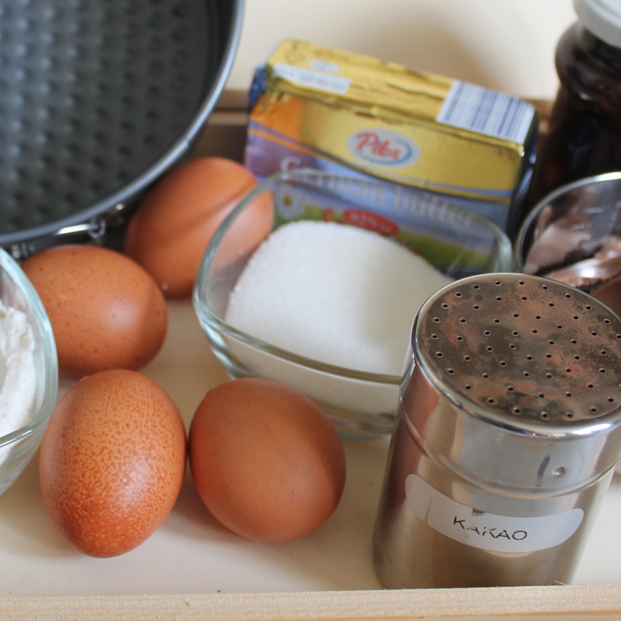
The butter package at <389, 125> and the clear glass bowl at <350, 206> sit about 3.7 cm from each other.
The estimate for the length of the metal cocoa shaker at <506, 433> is 8.2 cm.
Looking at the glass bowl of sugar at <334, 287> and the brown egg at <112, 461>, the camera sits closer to the brown egg.
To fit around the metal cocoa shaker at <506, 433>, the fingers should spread 5.6 cm.
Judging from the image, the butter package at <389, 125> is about 11.0 cm long.
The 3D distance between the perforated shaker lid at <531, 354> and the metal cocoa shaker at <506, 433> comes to 2.4 cm.
